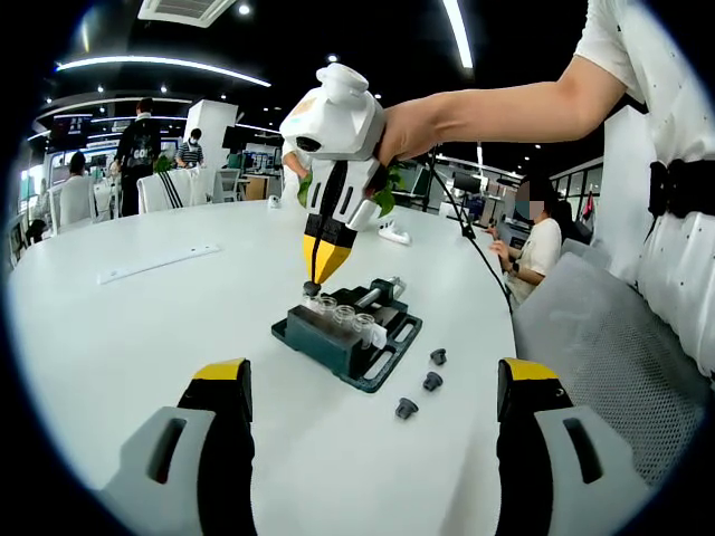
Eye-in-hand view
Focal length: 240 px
deeper object, the spot at column 221, row 289 vs the spot at column 198, row 314: The spot at column 221, row 289
deeper object, the spot at column 403, row 289 vs the spot at column 385, row 168: The spot at column 403, row 289
deeper object, the spot at column 558, row 326 vs the spot at column 213, row 130: The spot at column 213, row 130
the spot at column 562, row 325 distance from lens: 0.241 m
true distance the spot at column 558, row 326 to the spot at column 198, row 314: 0.492 m
